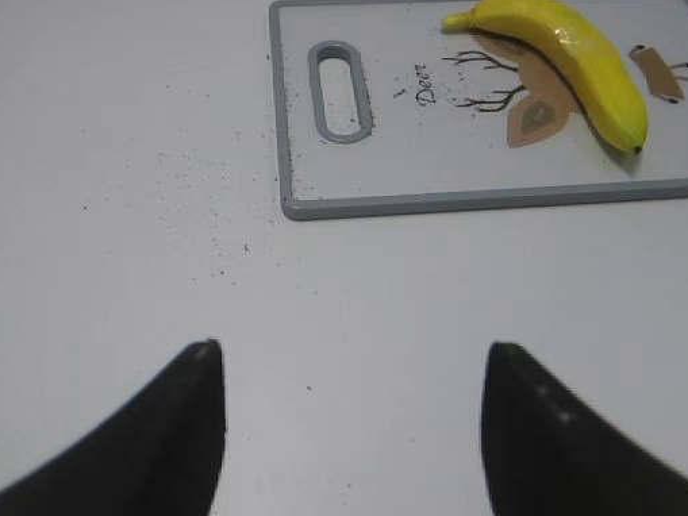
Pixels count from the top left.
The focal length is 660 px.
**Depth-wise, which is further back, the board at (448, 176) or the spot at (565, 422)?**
the board at (448, 176)

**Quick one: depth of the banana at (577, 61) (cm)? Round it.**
around 46 cm

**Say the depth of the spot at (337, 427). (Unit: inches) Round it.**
around 13 in

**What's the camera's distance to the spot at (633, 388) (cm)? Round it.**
around 35 cm

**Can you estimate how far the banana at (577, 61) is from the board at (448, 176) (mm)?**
around 128 mm

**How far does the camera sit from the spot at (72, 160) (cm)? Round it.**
around 45 cm

